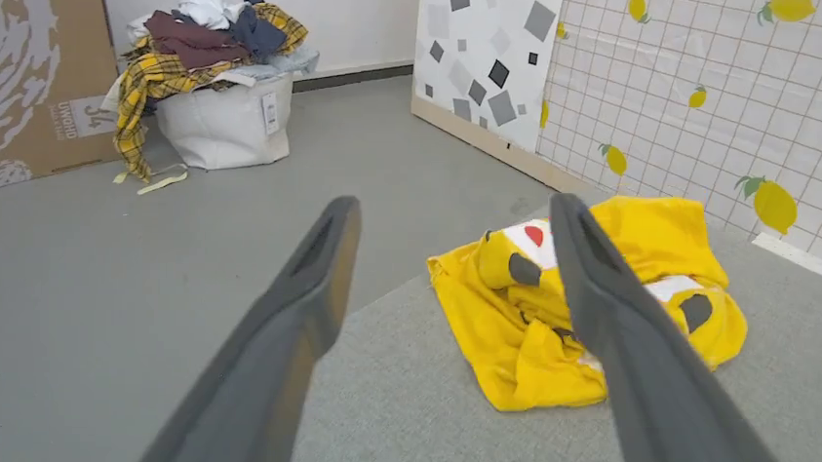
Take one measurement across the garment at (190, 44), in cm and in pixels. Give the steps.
True size ~ 21.5 cm
Edges: (149, 32), (242, 61)
Apparent size = sqrt((242 - 149)**2 + (61 - 32)**2) = 97 px
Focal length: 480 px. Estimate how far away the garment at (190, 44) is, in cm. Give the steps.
Distance = focal length * true size / apparent size = 480 * 21.5 / 97 = 106.4 cm
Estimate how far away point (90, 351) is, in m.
0.744
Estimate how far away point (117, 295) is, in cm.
85.5
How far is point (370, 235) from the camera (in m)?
1.078
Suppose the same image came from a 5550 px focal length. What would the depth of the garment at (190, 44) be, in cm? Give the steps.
Distance = focal length * true size / apparent size = 5550 * 21.5 / 97 = 1230.2 cm
